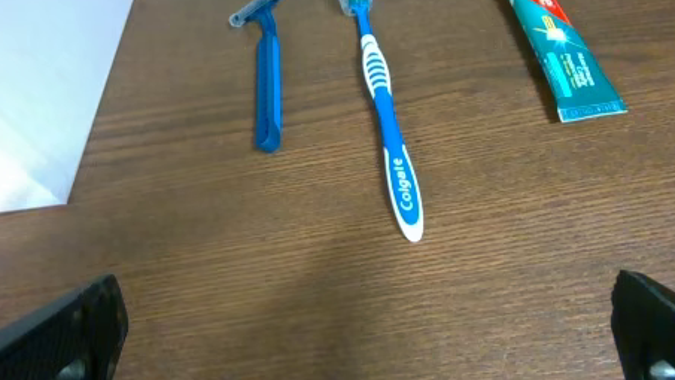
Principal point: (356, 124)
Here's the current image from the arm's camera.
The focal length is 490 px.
> What is the vector from the point where the gripper's fingertips close together to the handle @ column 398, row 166? Camera axes: x forward, y left, z up. Unit: mm.
[140, -21, 15]
> Starting at the gripper's fingertips, how far do you go along each camera axis (x forward, y left, z up) to get to the toothpaste tube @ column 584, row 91? Answer in mm as x, y, z.
[149, -116, 52]
